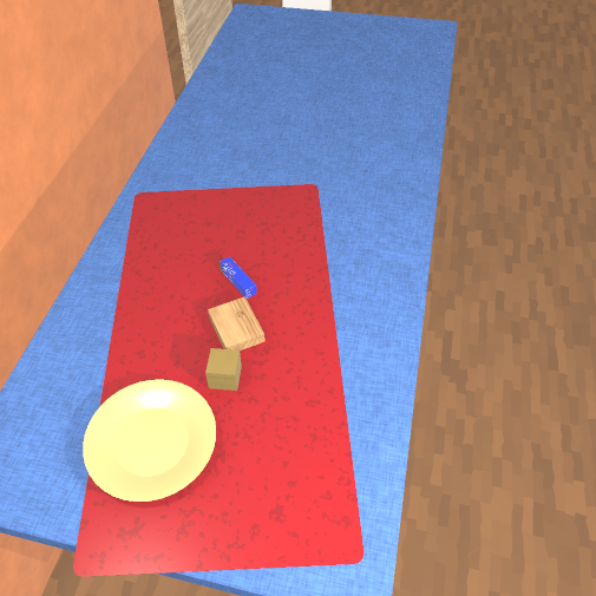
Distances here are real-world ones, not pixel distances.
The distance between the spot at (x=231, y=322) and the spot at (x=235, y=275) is 0.09m.
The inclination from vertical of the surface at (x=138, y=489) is 72 degrees.
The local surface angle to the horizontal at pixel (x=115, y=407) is 18 degrees.
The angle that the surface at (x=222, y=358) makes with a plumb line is 90 degrees.
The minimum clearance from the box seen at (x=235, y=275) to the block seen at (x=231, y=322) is 0.01m.
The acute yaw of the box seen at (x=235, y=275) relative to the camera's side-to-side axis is 53 degrees.
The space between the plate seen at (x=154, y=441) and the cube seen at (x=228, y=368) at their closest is 0.02m.
